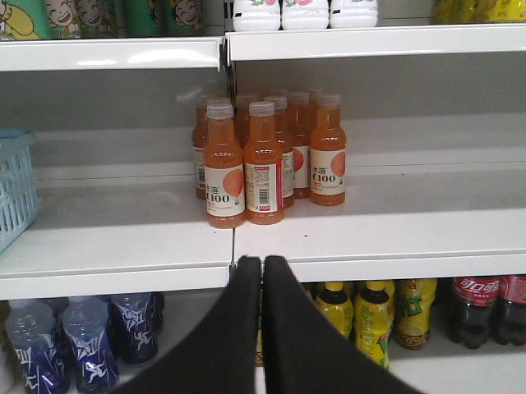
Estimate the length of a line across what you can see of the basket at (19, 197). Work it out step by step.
True size ≈ 16.9 cm
Edges: (19, 130), (19, 235)
Size in pixels = 235 − 130 = 105 px
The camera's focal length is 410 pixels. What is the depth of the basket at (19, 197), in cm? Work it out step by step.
Distance from the camera = focal length × true size / size in pixels = 410 × 16.9 / 105 = 66.0 cm
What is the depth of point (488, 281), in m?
0.745
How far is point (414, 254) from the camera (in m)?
0.571
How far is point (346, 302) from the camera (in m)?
0.679
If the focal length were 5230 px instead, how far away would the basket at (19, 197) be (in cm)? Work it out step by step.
Distance from the camera = focal length × true size / size in pixels = 5230 × 16.9 / 105 = 841.8 cm
